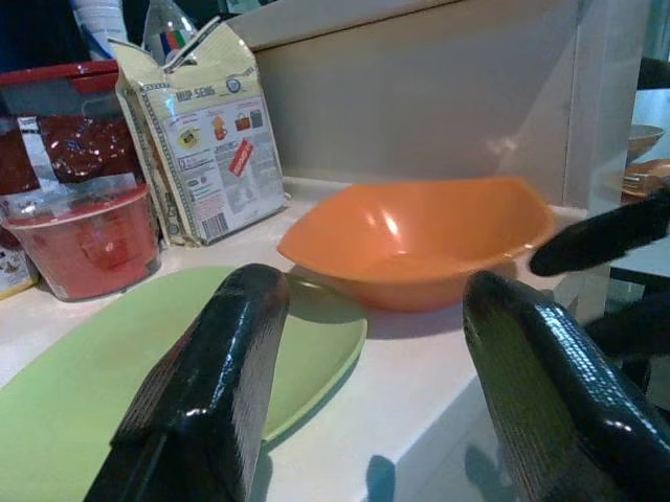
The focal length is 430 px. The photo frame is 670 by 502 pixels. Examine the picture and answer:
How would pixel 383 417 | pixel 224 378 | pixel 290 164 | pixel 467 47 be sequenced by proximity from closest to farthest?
1. pixel 224 378
2. pixel 383 417
3. pixel 467 47
4. pixel 290 164

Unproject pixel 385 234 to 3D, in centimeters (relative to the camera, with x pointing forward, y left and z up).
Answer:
(37.7, -4.1, 1.3)

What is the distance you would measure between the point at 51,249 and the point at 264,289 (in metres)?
0.370

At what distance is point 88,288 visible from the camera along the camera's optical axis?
39.2cm

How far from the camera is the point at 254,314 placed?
76 mm

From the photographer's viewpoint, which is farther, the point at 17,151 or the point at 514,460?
the point at 17,151

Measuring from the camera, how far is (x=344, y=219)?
36.9 cm

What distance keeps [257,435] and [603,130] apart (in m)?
0.350

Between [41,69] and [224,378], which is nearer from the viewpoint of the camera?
[224,378]

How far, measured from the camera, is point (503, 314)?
0.269ft

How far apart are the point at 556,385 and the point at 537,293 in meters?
0.023

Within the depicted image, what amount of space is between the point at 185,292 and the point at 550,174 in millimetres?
315

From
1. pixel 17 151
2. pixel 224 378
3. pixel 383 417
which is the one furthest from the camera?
pixel 17 151

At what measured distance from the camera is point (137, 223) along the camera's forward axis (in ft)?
1.324

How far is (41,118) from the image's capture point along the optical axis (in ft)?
1.418

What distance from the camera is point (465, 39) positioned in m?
0.347

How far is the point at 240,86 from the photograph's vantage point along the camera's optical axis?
1.554ft

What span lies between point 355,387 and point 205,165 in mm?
317

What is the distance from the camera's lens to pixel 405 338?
0.878 feet

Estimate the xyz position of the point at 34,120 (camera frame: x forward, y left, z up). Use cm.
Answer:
(42.6, 30.6, 12.9)

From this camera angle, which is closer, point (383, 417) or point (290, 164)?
point (383, 417)

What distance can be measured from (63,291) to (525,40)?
0.446 meters

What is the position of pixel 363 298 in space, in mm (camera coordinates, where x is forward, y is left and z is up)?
(283, -16, -32)
